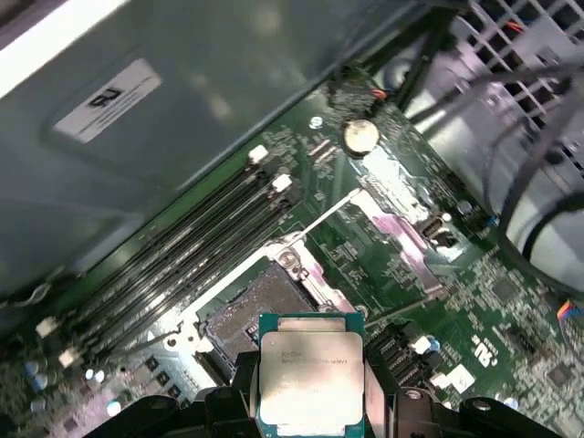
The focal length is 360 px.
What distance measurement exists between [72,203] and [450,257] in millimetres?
194

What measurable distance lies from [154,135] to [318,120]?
0.106 m

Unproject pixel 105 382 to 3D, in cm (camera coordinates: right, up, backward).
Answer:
(-10.6, -9.2, -20.6)

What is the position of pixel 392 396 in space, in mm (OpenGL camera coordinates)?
(31, -52, -107)

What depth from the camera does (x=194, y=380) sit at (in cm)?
20.6

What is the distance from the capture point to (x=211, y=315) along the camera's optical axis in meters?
0.207

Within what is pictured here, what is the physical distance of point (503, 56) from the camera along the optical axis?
20.8 centimetres

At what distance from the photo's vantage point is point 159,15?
88 mm

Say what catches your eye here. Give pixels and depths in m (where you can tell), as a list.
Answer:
- green motherboard (401, 265): 0.211 m
- open socket (260, 311)
- cpu (309, 374): 0.148 m

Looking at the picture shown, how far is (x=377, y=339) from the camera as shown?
20.4 centimetres

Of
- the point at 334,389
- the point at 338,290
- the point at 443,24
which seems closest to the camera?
the point at 334,389

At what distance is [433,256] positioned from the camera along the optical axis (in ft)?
0.693

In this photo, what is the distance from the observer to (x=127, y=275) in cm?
20.8

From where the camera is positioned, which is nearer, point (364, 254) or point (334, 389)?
point (334, 389)

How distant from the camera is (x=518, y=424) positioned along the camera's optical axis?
9.3 centimetres

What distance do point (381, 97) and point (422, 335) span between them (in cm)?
13.1

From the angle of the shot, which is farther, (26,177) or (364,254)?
(364,254)

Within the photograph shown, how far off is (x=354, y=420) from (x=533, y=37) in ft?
0.677
